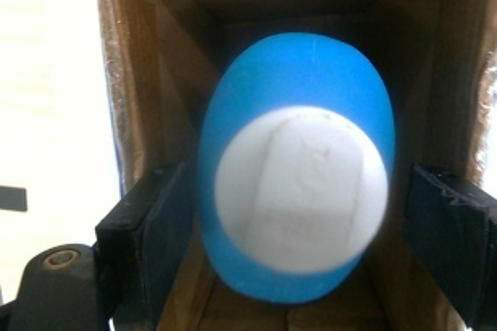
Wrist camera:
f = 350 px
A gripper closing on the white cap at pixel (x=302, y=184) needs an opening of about 0.035 meters.
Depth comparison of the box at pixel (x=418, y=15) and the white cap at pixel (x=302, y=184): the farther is the box.
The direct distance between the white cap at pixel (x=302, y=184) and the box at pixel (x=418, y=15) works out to 0.093 meters.
